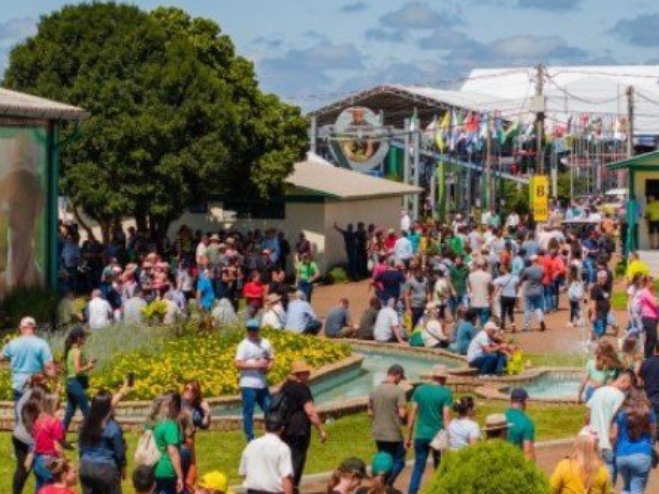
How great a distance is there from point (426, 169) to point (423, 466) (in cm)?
5622

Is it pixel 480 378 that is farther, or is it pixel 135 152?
pixel 135 152

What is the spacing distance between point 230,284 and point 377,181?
52.3ft

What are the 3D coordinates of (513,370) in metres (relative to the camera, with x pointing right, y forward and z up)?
(2.67, 27.76, -1.80)

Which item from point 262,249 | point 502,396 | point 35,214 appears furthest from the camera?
point 262,249

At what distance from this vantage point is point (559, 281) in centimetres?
3823

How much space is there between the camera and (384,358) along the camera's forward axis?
30857 millimetres

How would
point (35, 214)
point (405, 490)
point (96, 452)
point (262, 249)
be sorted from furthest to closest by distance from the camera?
point (262, 249)
point (35, 214)
point (405, 490)
point (96, 452)

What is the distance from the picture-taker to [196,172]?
45.6 meters

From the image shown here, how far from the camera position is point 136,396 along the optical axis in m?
23.6

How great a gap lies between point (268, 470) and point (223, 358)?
1108 cm

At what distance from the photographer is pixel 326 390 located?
88.5ft

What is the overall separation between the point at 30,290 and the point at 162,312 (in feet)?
15.8

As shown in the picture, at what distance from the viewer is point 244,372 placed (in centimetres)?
2117

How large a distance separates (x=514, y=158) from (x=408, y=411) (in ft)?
203

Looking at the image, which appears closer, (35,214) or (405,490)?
(405,490)

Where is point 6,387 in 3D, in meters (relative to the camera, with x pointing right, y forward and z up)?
(-4.01, 23.70, -1.75)

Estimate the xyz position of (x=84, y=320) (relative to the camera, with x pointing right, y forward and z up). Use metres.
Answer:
(-4.25, 33.11, -1.27)

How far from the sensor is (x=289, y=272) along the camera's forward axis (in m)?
45.6

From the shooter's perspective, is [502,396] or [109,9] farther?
[109,9]

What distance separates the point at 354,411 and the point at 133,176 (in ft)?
70.3

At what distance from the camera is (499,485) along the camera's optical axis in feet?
39.9

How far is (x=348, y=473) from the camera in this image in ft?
44.7
